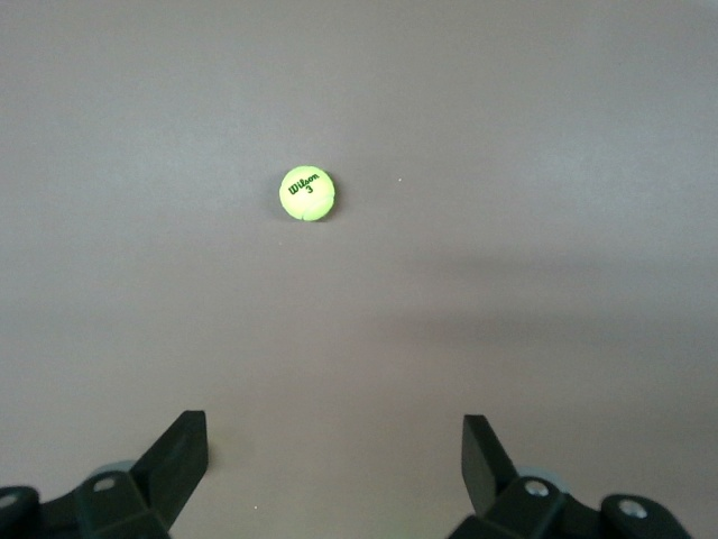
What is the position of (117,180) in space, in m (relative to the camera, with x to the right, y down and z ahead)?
(-0.334, -0.128, 0.587)

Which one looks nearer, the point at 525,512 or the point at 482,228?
the point at 525,512

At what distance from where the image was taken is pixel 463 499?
0.66 metres

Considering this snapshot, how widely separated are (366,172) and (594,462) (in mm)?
547

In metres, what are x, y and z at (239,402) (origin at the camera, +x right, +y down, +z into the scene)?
(-0.180, 0.188, 0.636)

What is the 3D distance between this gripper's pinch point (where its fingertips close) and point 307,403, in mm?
493

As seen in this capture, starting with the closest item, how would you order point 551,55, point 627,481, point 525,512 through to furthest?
1. point 525,512
2. point 551,55
3. point 627,481

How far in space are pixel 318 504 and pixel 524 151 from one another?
1.958 feet

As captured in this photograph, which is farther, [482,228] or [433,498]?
[433,498]

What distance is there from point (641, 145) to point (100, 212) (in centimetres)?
74.2

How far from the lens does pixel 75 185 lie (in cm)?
58.8

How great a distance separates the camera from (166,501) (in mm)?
124

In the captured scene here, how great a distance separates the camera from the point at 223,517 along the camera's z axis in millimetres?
666

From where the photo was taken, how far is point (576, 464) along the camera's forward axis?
0.65 metres

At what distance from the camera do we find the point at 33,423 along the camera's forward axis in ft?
2.10

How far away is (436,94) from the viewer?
571 mm

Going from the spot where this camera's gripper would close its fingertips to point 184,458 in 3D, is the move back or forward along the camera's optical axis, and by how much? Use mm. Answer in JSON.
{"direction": "back", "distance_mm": 31}

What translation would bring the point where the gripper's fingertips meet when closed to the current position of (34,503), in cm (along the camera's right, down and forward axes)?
(-6.6, -0.9, -6.4)

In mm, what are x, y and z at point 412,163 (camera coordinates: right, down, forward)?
(67, -149, 584)

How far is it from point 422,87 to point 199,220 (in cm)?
35.0

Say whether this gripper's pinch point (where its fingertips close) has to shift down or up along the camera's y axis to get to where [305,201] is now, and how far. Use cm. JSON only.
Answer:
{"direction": "up", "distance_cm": 15.1}

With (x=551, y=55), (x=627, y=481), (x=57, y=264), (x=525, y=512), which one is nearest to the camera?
(x=525, y=512)

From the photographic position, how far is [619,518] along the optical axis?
9.6cm

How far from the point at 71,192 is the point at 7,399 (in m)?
0.32

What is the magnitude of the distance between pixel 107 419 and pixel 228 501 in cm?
21.9

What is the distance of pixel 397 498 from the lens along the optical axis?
2.162ft
